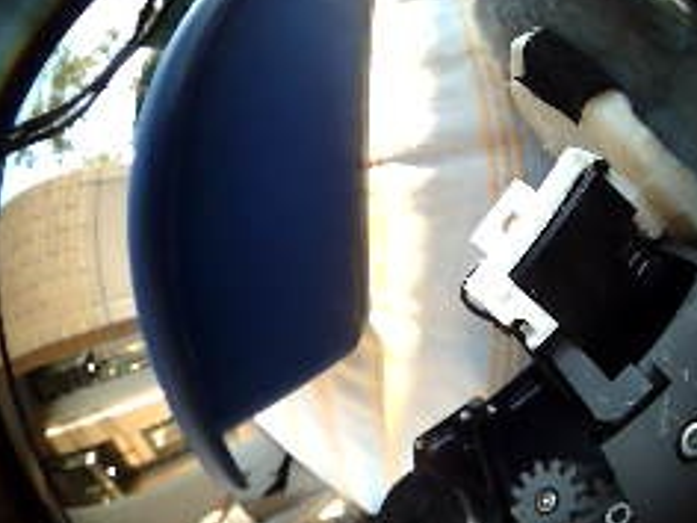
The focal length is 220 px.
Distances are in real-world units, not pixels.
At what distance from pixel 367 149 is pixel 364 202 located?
0.029 metres

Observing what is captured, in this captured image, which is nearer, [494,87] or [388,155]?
[494,87]

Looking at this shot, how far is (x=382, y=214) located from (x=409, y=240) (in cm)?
2.0

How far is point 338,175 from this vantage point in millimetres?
94

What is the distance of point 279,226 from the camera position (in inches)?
2.88

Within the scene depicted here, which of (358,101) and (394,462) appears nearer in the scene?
(358,101)

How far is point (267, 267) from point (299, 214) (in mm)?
22

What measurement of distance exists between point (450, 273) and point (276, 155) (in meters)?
0.080

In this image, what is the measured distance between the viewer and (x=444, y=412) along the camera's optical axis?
94mm

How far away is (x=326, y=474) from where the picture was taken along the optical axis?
202 mm

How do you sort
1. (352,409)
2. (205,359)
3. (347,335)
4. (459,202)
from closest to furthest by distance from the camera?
(205,359) < (459,202) < (347,335) < (352,409)

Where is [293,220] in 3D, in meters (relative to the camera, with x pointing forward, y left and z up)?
(0.078, 0.019, 0.014)

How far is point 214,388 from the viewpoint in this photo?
5.4 cm

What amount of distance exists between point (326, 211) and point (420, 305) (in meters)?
0.060

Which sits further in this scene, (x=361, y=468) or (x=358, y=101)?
(x=361, y=468)

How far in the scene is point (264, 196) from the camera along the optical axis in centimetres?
6.8

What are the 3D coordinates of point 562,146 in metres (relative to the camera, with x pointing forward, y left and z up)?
(0.052, -0.073, 0.044)

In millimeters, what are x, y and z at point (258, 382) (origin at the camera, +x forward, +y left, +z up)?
(67, 31, -39)

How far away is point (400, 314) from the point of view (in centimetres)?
10.8

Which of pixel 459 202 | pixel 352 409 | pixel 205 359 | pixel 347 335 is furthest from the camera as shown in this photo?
pixel 352 409

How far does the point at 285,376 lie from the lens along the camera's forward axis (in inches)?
2.99

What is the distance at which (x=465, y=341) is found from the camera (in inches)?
3.35

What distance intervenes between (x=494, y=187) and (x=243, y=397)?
0.115 metres
